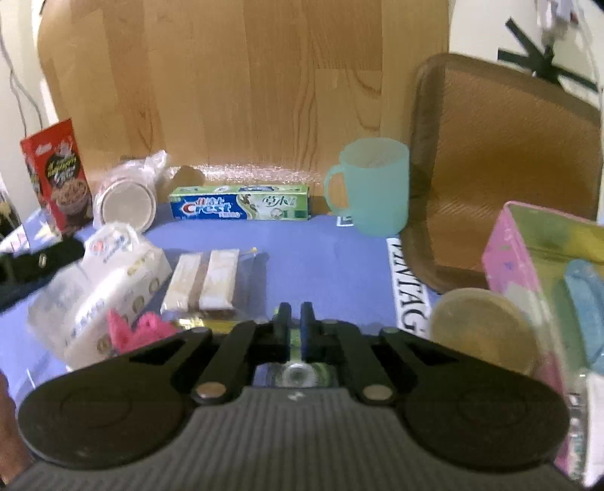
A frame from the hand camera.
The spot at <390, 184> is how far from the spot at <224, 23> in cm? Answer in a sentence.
As the crow flies, the spot at <224, 23> to the spot at <390, 184> is 31.0 cm.

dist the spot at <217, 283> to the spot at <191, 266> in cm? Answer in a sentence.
The estimated distance from the spot at <191, 266> to the spot at <217, 283> is 3.9 cm.

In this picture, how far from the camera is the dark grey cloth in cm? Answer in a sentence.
I'd need a view that shows the dark grey cloth, and this one doesn't.

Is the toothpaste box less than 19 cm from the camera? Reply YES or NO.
NO

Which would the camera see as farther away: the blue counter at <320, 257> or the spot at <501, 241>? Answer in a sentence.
Depth comparison of the blue counter at <320, 257> and the spot at <501, 241>: the farther is the blue counter at <320, 257>.

